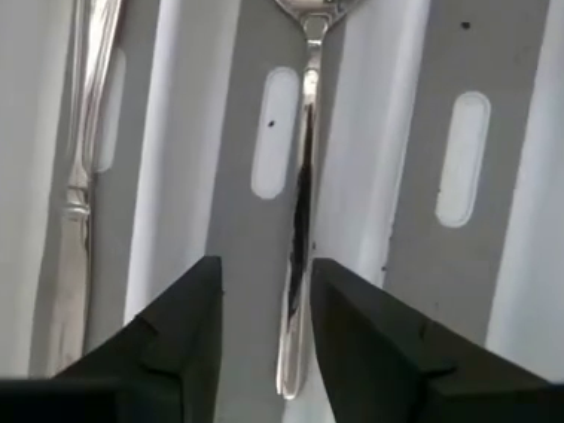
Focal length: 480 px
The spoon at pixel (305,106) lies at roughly six inches from the camera.
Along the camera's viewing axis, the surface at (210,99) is six inches out.
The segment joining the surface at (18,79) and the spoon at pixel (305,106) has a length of four inches.
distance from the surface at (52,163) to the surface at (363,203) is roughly four inches
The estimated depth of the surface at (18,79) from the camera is six inches.
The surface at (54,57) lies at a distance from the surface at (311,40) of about three inches.
